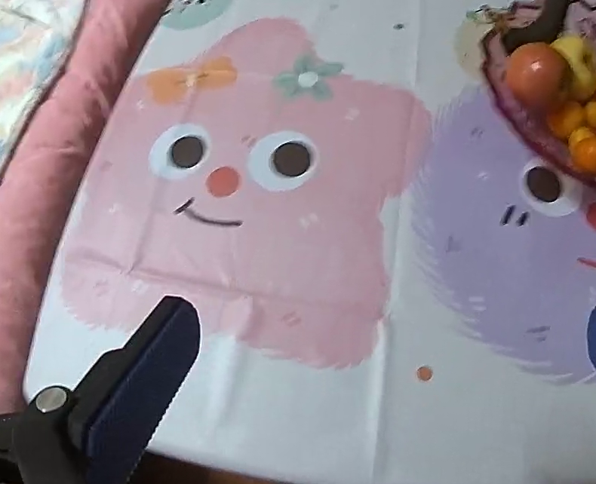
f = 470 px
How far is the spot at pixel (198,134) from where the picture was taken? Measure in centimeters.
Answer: 47.3
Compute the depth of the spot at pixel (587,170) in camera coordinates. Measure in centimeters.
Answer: 34.1
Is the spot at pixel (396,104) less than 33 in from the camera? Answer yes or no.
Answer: yes
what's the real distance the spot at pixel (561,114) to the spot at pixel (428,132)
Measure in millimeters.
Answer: 135
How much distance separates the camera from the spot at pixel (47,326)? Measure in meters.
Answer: 0.411
